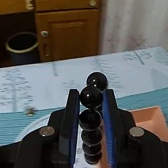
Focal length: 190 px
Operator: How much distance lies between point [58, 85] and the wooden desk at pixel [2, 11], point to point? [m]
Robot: roughly 0.652 metres
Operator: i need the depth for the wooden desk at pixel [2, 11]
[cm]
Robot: roughly 84.2 centimetres
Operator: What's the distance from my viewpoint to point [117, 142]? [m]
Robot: roughly 0.081 metres
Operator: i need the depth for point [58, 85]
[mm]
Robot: roughly 424 millimetres
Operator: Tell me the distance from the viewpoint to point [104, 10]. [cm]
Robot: roughly 91.5 centimetres
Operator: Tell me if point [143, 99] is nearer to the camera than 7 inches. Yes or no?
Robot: no
